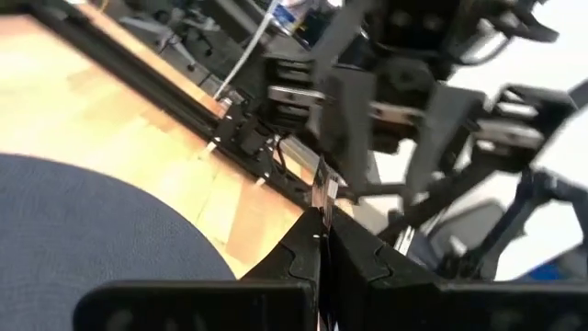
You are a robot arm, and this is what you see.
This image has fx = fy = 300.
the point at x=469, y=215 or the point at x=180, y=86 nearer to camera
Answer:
point at x=180, y=86
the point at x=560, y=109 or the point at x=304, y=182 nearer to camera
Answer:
point at x=560, y=109
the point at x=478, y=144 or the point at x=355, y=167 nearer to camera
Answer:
point at x=355, y=167
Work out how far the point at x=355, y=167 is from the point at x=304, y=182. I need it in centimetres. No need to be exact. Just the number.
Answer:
46
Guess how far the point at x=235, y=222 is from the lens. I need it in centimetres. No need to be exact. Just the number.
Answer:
43
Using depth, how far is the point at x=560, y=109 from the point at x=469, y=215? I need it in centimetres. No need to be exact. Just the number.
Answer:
249
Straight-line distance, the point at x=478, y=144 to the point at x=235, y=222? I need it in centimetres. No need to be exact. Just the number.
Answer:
33
